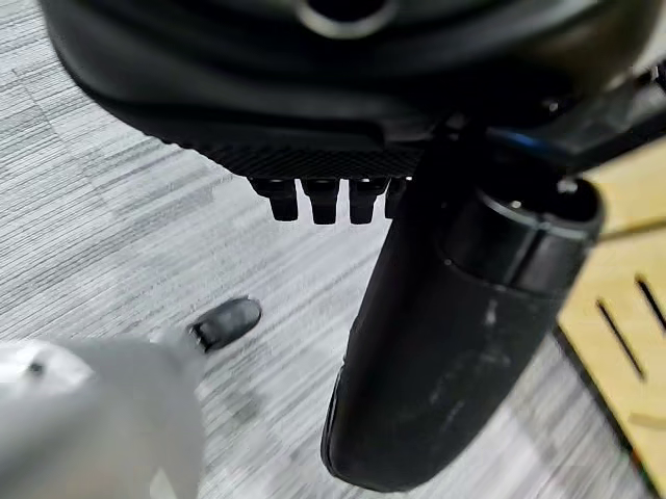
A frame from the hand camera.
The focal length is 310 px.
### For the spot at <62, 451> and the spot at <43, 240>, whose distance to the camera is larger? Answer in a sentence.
Between the spot at <43, 240> and the spot at <62, 451>, the one that lies farther from the camera is the spot at <43, 240>.

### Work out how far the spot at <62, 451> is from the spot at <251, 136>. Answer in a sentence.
The real-world distance between the spot at <62, 451> and the spot at <251, 136> is approximately 22.6 cm.

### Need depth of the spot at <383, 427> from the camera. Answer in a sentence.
The spot at <383, 427> appears at a camera distance of 5.9 cm.

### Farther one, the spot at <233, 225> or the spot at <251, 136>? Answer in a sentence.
Out of the spot at <233, 225> and the spot at <251, 136>, the one further from the camera is the spot at <233, 225>.

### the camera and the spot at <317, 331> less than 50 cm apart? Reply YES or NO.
NO

